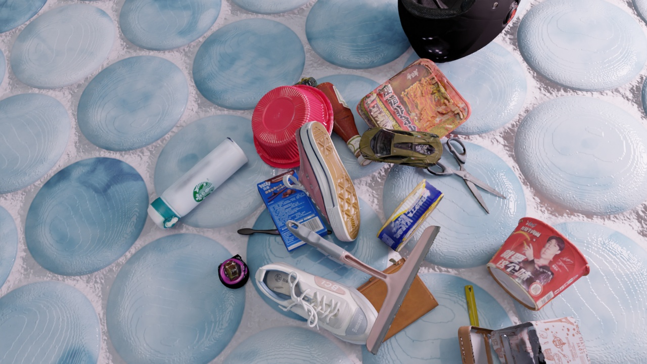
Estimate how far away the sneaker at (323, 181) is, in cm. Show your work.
Edge pixels: (299, 127), (354, 239)
Physical size parallel to the image plane ≈ 24.1 cm
Size in pixels = √((354 - 299)² + (239 - 127)²) = 125 px
Focal length ≈ 460 px
Depth = focal length × physical size / size in pixels = 460 × 24.1 / 125 = 88.7 cm
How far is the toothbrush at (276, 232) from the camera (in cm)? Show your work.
Edge pixels: (236, 231), (332, 231)
Physical size parallel to the image plane ≈ 18.9 cm
Size in pixels = 332 - 236 = 96 px
Depth = focal length × physical size / size in pixels = 460 × 18.9 / 96 = 90.6 cm
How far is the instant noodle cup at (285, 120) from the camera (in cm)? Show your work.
Edge pixels: (291, 85), (291, 168)
Physical size parallel to the image plane ≈ 17.2 cm
Size in pixels = 168 - 85 = 83 px
Depth = focal length × physical size / size in pixels = 460 × 17.2 / 83 = 95.3 cm
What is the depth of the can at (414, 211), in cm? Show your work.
Edge pixels: (433, 186), (386, 244)
Physical size parallel to the image plane ≈ 14.2 cm
Size in pixels = √((433 - 386)² + (244 - 186)²) = 75 px
Depth = focal length × physical size / size in pixels = 460 × 14.2 / 75 = 87.1 cm
